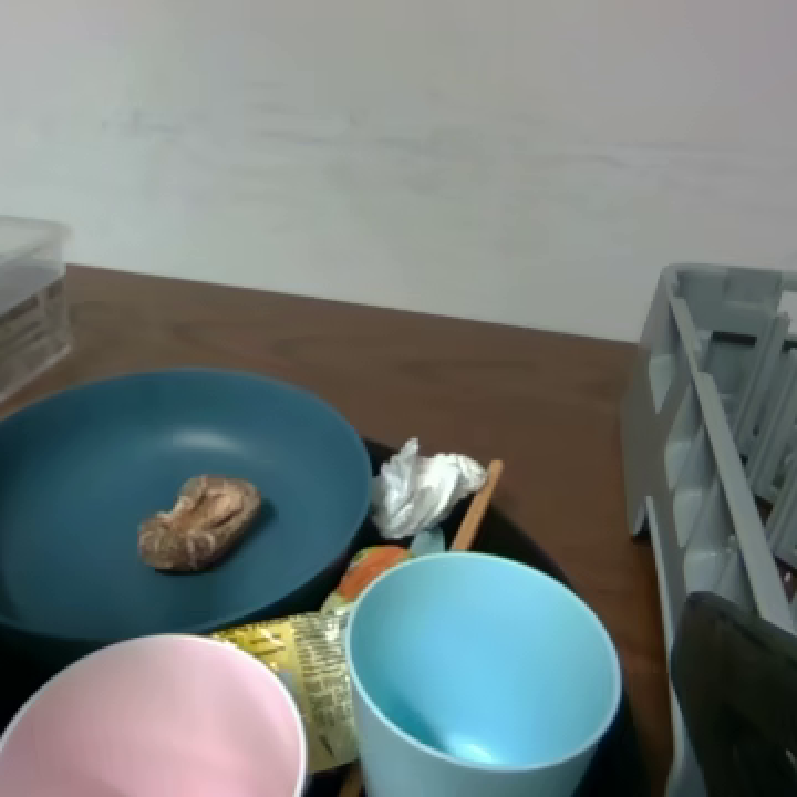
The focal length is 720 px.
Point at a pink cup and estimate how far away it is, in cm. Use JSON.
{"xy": [164, 720], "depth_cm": 21.2}
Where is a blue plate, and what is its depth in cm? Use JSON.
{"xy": [80, 466], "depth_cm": 40.0}
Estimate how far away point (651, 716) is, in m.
0.284
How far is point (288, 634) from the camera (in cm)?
25.8
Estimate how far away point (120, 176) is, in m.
0.677
